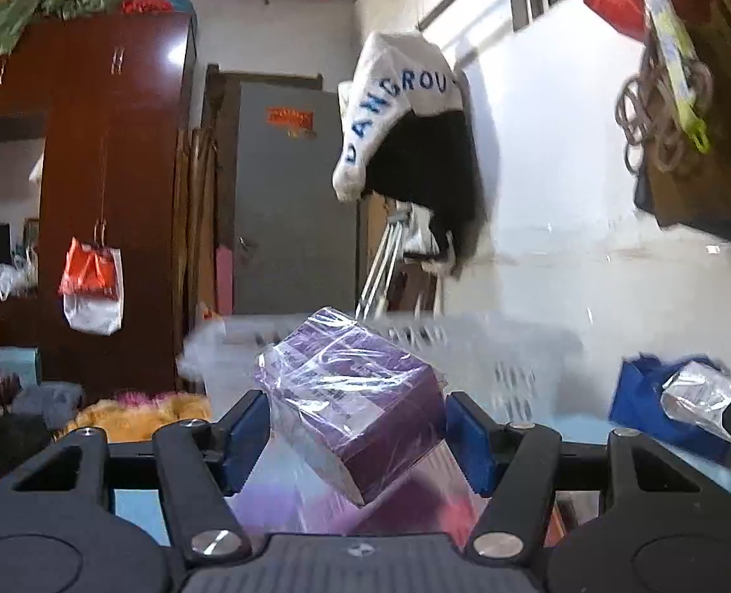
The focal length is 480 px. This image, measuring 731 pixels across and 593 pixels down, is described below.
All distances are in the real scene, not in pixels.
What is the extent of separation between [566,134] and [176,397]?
1299mm

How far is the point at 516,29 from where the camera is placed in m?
1.25

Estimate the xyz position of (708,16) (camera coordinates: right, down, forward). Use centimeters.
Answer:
(51.5, -41.6, 47.9)

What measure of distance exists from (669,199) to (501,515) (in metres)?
0.66

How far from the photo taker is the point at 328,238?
294.3 centimetres

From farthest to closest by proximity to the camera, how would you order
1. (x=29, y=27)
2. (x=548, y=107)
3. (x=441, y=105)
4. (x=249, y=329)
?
(x=29, y=27) → (x=441, y=105) → (x=548, y=107) → (x=249, y=329)

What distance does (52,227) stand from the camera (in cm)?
214.5

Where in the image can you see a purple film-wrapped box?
(356, 403)

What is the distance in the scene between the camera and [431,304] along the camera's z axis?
1858 mm

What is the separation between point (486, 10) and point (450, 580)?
5.681ft

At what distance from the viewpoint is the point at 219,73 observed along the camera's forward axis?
9.281 feet

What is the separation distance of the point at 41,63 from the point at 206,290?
5.667ft

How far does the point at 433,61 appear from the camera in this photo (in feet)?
5.04

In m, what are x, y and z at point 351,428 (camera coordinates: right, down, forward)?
(-0.004, 0.036, 0.126)

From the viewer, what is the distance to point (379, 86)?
1.36 metres

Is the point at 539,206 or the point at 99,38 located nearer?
the point at 539,206

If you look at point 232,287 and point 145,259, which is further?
point 232,287

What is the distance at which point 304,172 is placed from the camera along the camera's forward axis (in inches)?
112.52
